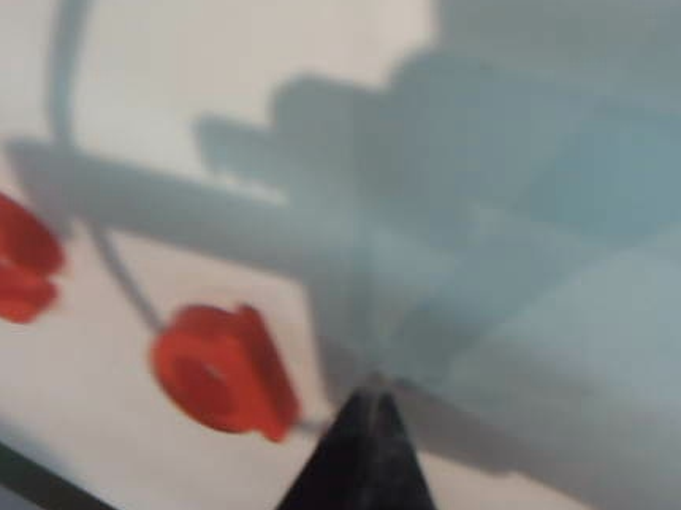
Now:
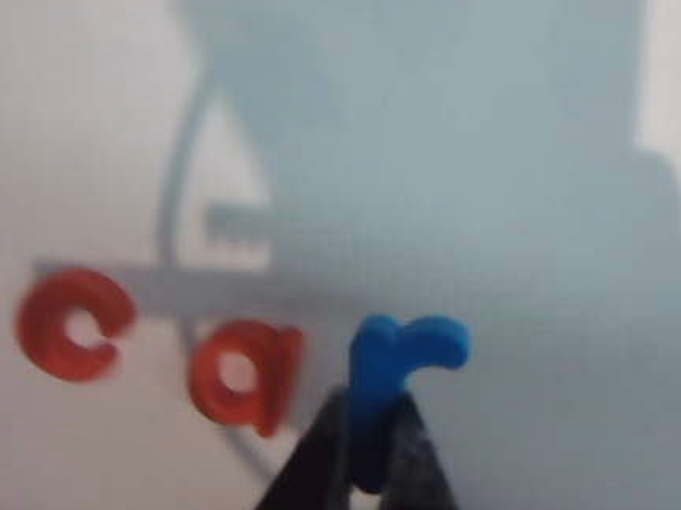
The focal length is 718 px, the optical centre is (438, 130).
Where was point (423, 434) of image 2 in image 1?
on the gripper
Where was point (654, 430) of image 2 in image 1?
out of view
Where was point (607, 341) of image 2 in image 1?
out of view
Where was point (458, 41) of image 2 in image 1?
out of view
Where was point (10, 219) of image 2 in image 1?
out of view
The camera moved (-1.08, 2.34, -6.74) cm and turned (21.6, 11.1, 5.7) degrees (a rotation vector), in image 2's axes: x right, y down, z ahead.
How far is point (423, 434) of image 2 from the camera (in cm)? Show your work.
In image 1: it moves with the camera, so can't triangulate
Depth by eye ≈ 8.7 cm
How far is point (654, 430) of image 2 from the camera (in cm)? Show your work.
In image 1: out of view, so can't triangulate
Depth by eye ≈ 14.3 cm
